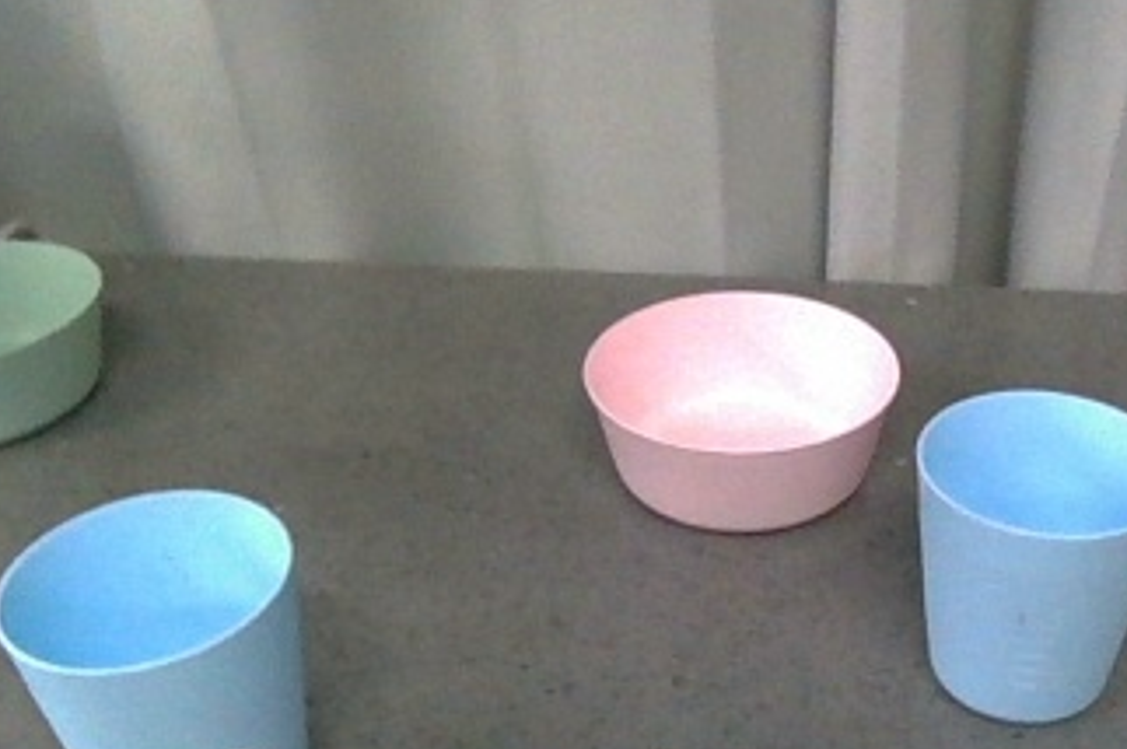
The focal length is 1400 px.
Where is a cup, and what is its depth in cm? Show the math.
Location: (1051, 491)
Opposite edges: (1050, 393), (1050, 719)
Apparent span = 719 - 393 = 326 px
Physical span ≈ 10.3 cm
Distance = focal length × physical span / apparent span = 1400 × 10.3 / 326 = 44.2 cm
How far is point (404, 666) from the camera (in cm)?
46.3
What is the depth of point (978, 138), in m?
0.670
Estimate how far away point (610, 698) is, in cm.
44.9
